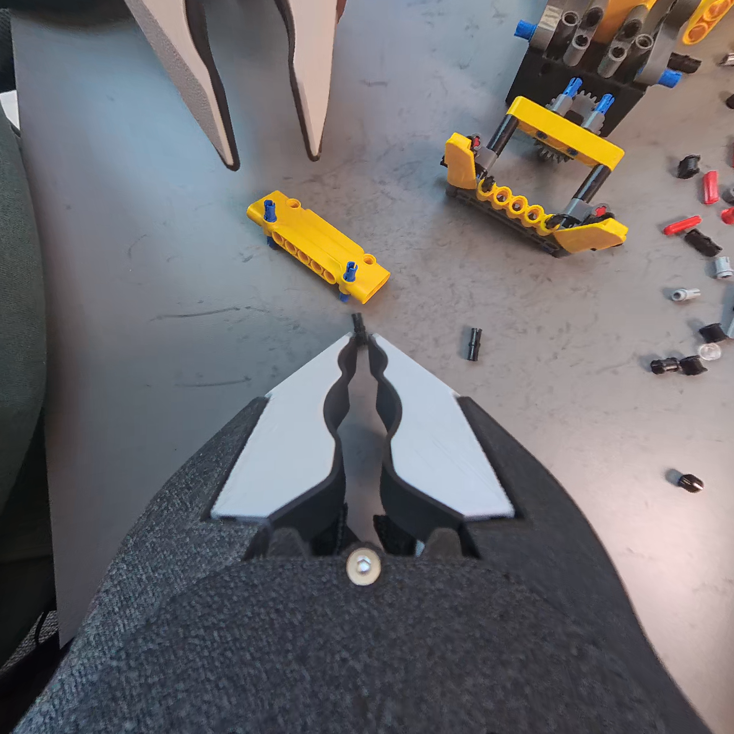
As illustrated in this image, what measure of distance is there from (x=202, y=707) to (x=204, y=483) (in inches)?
1.52

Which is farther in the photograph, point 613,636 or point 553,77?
point 553,77

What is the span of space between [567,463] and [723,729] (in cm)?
12.6

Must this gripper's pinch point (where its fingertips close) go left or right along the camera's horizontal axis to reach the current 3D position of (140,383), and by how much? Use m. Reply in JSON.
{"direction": "left", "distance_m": 0.115}

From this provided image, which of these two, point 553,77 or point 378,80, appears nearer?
point 553,77

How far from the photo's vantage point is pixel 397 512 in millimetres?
75

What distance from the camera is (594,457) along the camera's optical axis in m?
0.147

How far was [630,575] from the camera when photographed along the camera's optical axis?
5.54 inches

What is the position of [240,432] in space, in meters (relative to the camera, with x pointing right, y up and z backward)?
(-0.034, -0.017, -0.083)

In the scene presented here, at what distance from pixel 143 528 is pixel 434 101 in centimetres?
22.2

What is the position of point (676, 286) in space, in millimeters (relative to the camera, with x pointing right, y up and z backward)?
(154, 40, -154)

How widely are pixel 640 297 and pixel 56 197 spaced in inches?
12.27

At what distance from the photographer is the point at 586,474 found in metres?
0.146

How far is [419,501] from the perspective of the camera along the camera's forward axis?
0.067 m

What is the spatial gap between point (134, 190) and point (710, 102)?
31.1 cm

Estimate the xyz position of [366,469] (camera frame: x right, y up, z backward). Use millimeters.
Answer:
(0, -50, -149)

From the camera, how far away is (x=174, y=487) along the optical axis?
0.227ft

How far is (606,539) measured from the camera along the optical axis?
5.62 inches

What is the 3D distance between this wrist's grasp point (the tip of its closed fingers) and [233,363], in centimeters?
6.9

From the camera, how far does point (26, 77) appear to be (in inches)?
6.90

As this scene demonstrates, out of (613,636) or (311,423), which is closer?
(613,636)

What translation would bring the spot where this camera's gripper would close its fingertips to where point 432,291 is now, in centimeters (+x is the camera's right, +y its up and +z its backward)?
(3.4, 2.4, -0.5)

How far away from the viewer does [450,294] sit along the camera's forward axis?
6.19 inches

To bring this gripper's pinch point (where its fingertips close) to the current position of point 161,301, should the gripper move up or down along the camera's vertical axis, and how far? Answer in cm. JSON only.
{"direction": "up", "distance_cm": 2.0}

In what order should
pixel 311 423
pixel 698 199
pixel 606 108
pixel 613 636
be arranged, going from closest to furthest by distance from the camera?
1. pixel 613 636
2. pixel 311 423
3. pixel 606 108
4. pixel 698 199

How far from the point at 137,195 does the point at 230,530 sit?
191mm

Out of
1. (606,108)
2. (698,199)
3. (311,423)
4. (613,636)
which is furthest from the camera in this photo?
(698,199)
